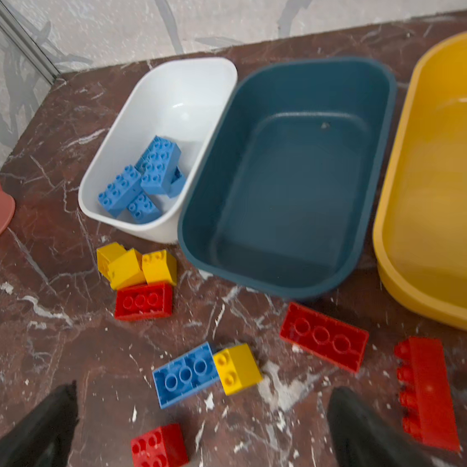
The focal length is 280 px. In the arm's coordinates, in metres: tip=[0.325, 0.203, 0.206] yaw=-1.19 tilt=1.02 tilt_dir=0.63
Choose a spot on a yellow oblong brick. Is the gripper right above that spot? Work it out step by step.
Yellow oblong brick: pixel (235, 363)
Going straight down, the gripper lands at: (279, 404)
Error right in the picture ≈ -0.030 m
Error up in the picture ≈ 0.029 m
Picture right, in the arm's axes = (cos(yaw), sin(yaw)) = (cos(-1.19), sin(-1.19)) = (0.372, -0.928)
Picture up, in the arm's axes = (-sin(yaw), cos(yaw)) = (0.928, 0.372)
Move = error right * picture right + error up * picture up = -0.030 * (0.372, -0.928) + 0.029 * (0.928, 0.372) = (0.016, 0.039) m
Target = tip + move = (0.325, 0.203) + (0.016, 0.039) = (0.341, 0.242) m
Length of the move = sqrt(0.016^2 + 0.039^2) = 0.042 m
Lined up (within 0.02 m)? 0.042 >= 0.02, so no
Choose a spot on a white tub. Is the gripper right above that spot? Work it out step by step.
White tub: pixel (176, 102)
Going straight down, the gripper lands at: (279, 404)
Error right in the picture ≈ -0.108 m
Error up in the picture ≈ 0.393 m
Picture right, in the arm's axes = (cos(yaw), sin(yaw)) = (cos(-1.19), sin(-1.19)) = (0.372, -0.928)
Picture up, in the arm's axes = (-sin(yaw), cos(yaw)) = (0.928, 0.372)
Move = error right * picture right + error up * picture up = -0.108 * (0.372, -0.928) + 0.393 * (0.928, 0.372) = (0.325, 0.246) m
Target = tip + move = (0.325, 0.203) + (0.325, 0.246) = (0.650, 0.449) m
Length of the move = sqrt(0.325^2 + 0.246^2) = 0.408 m
Lined up (within 0.02 m)? 0.408 >= 0.02, so no
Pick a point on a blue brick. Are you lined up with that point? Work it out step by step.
Blue brick: pixel (123, 189)
Going straight down, the gripper lands at: (279, 404)
Error right in the picture ≈ -0.164 m
Error up in the picture ≈ 0.228 m
Picture right, in the arm's axes = (cos(yaw), sin(yaw)) = (cos(-1.19), sin(-1.19)) = (0.372, -0.928)
Picture up, in the arm's axes = (-sin(yaw), cos(yaw)) = (0.928, 0.372)
Move = error right * picture right + error up * picture up = -0.164 * (0.372, -0.928) + 0.228 * (0.928, 0.372) = (0.151, 0.237) m
Target = tip + move = (0.325, 0.203) + (0.151, 0.237) = (0.476, 0.440) m
Length of the move = sqrt(0.151^2 + 0.237^2) = 0.281 m
Lined up (within 0.02 m)? 0.281 >= 0.02, so no
